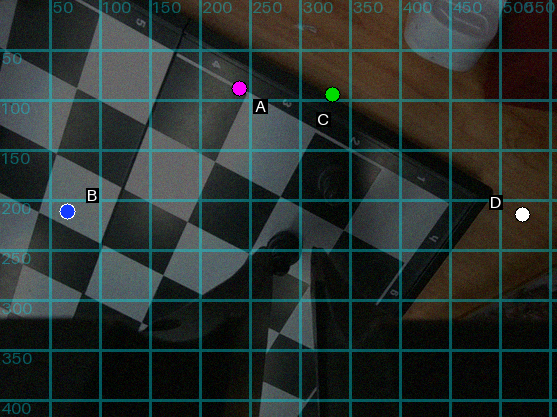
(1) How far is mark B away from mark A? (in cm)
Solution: ~10.1 cm
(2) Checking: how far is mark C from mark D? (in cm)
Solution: Around 10.5 cm.
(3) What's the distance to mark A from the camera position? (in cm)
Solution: About 15.1 cm from the camera.
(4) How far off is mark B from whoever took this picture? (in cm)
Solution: That's 18.1 cm.
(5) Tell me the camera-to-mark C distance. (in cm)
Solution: Roughly 16.2 cm from the viewpoint.
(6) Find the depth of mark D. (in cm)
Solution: About 16.6 cm from the camera.
